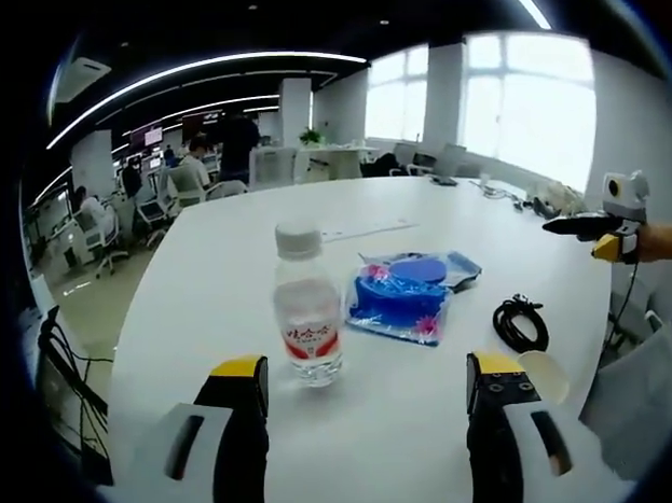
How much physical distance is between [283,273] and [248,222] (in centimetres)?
54.2

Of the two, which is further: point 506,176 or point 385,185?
point 506,176

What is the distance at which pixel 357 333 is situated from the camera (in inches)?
11.37

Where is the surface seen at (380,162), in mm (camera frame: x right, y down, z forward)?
(511, -1081, 2563)

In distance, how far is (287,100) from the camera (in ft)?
15.212

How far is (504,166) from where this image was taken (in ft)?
6.202

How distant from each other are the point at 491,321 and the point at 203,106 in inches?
256.31

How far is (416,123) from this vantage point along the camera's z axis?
3.005m

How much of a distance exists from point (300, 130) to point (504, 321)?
19.270 feet

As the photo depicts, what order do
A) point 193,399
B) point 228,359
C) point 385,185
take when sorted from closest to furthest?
point 193,399, point 228,359, point 385,185

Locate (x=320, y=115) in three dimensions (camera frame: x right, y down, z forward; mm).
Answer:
(-523, -3879, 5708)

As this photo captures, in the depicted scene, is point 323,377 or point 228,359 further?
point 228,359

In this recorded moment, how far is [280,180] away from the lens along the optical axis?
1.916m

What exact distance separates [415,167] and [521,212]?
5.398ft

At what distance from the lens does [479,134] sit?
6.828 feet

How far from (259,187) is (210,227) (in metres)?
1.333

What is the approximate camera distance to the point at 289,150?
5.872 ft

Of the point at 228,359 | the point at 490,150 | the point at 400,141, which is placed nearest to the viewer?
the point at 228,359

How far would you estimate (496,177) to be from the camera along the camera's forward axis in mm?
2015

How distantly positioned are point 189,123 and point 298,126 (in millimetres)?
3294

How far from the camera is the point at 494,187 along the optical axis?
1.222m

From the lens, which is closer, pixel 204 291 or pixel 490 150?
pixel 204 291

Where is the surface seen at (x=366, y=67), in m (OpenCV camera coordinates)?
(0.499, -3.903, 3.627)
